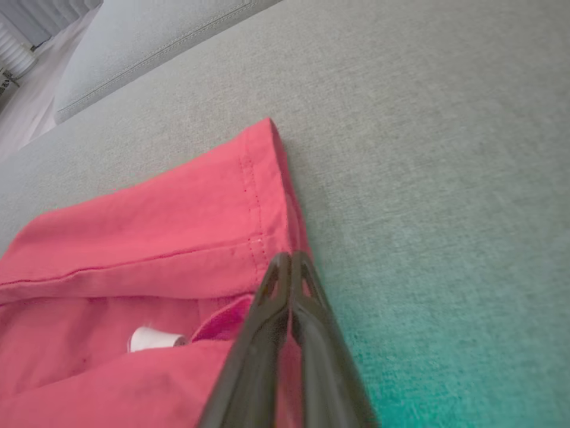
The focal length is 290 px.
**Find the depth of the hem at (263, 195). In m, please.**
approximately 0.132 m

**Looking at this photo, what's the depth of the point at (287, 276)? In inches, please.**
approximately 3.5 in

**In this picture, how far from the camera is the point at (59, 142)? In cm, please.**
approximately 32.7 cm

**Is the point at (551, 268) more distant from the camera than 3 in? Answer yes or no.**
yes

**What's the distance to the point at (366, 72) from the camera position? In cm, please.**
approximately 18.3 cm

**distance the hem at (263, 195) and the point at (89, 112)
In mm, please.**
approximately 324 mm

